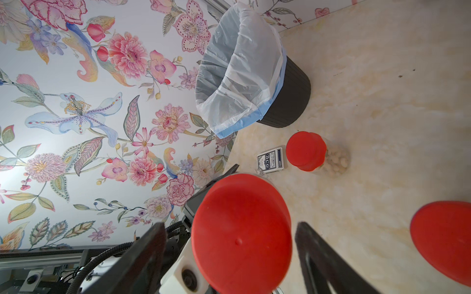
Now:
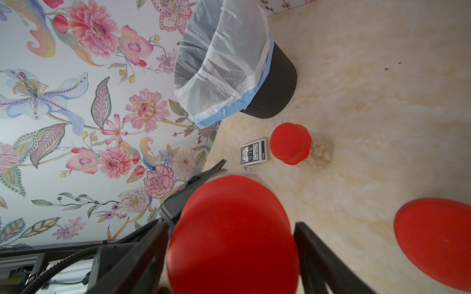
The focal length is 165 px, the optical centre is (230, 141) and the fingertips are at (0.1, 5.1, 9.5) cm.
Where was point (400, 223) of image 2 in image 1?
[416, 225]
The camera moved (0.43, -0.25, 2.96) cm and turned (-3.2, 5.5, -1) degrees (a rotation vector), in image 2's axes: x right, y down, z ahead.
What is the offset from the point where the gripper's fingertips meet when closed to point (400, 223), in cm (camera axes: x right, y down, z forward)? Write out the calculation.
Match in image 1: (416, 225)
Lens distortion: small
Corrected for the turn = (416, 225) rotated by (3.2, -5.5, 1) degrees = (378, 209)
Disparity in x = 378 - 400 = -22 px
Pixels from centre = 378 - 230 = 148 px
Depth = (focal length * move right - pixels from centre * move ahead) / disparity = (165 * 0.43 - 148 * 2.96) / (-22) = (70.95 - 438.08) / (-22) = -367.13 / (-22) = 16.7 cm
Right of the camera ≈ 17.3 cm
Down from the camera ≈ 7.8 cm
From the fingertips = (right, down, depth) - fingertips = (17.3, 7.8, 16.7) - (0.1, 5.1, 9.5) = (17.2, 2.7, 7.2) cm
If I closed now, would that point be between the fingertips? no
